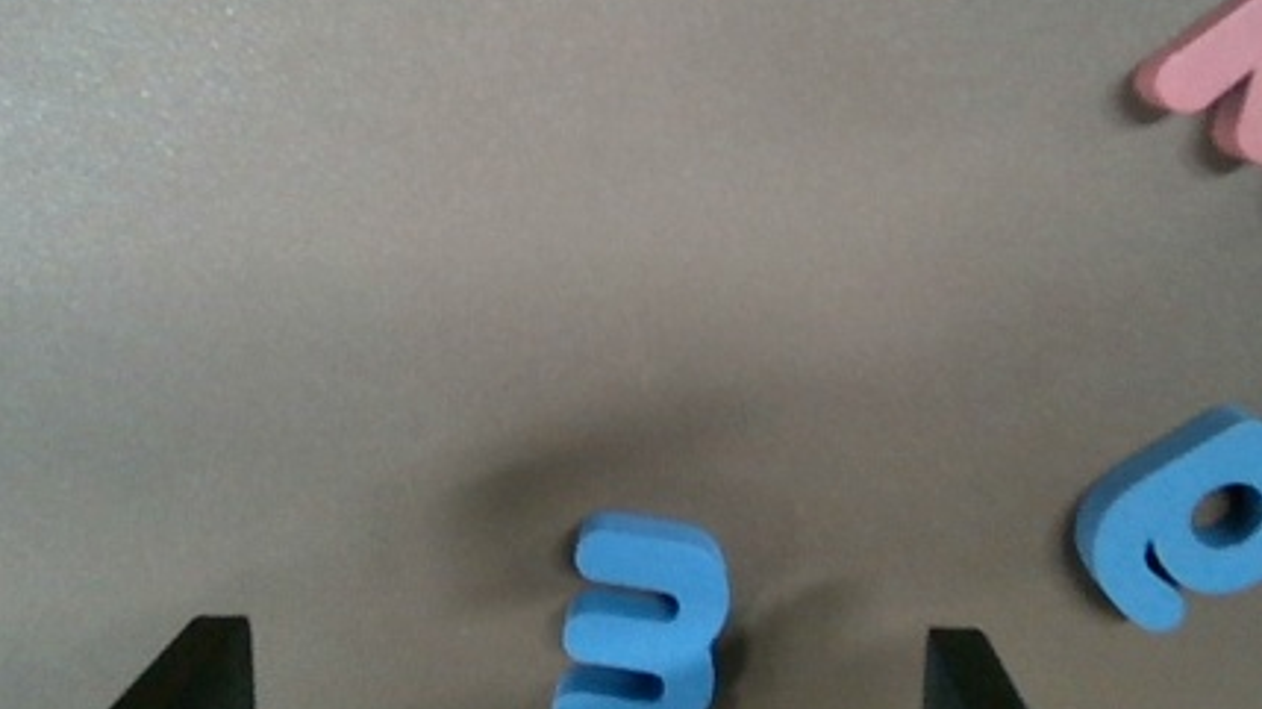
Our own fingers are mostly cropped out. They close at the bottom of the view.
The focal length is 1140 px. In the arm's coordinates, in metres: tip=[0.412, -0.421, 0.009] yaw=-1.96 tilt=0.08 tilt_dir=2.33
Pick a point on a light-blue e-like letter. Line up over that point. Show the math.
Light-blue e-like letter: pixel (648, 639)
Going straight down, the gripper lands at: (597, 644)
Offset right in the image ≈ 0.009 m
Offset up in the image ≈ 0.000 m
Image right, in the arm's axes = (cos(yaw), sin(yaw)) = (cos(-1.96), sin(-1.96)) = (-0.379, -0.925)
Image up, in the arm's axes = (-sin(yaw), cos(yaw)) = (0.925, -0.379)
Move = offset right × image right + offset up × image up = 0.009 × (-0.379, -0.925) + 0.000 × (0.925, -0.379) = (-0.003, -0.008) m
Goal = tip + move = (0.412, -0.421) + (-0.003, -0.008) = (0.409, -0.429) m
Distance to move = √((-0.003)² + (-0.008)²) = 0.009 m
Lined up before moving (within 0.02 m)? 0.009 < 0.02, so yes
